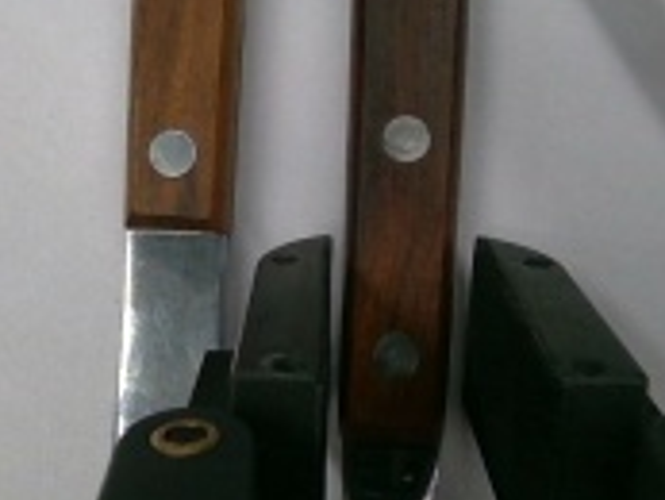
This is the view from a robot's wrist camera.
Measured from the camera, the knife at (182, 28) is 105 millimeters away.
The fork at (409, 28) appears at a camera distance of 87 millimeters.
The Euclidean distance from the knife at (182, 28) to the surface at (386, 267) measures 42 millimeters.
